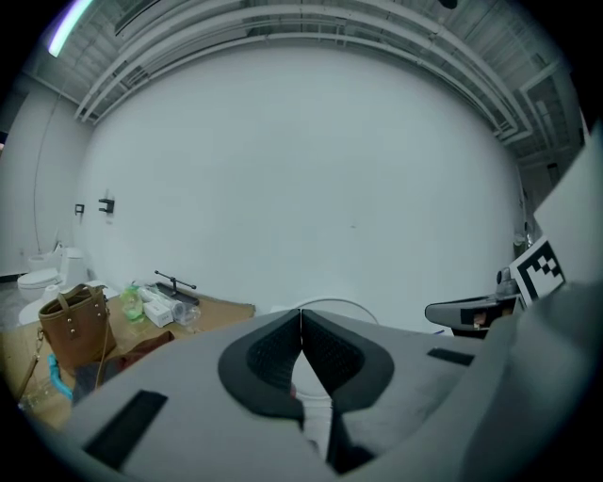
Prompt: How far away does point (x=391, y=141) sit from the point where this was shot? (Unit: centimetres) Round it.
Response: About 58 centimetres.

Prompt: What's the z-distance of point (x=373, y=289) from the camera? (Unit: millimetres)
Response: Roughly 590 millimetres from the viewpoint.

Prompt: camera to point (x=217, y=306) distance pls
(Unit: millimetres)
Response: Depth: 523 millimetres.

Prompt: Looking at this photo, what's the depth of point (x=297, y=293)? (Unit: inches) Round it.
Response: Estimated at 23 inches.

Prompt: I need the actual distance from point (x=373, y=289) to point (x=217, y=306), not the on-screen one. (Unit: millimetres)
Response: ~691 millimetres

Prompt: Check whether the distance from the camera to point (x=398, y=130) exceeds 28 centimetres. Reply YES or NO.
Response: YES

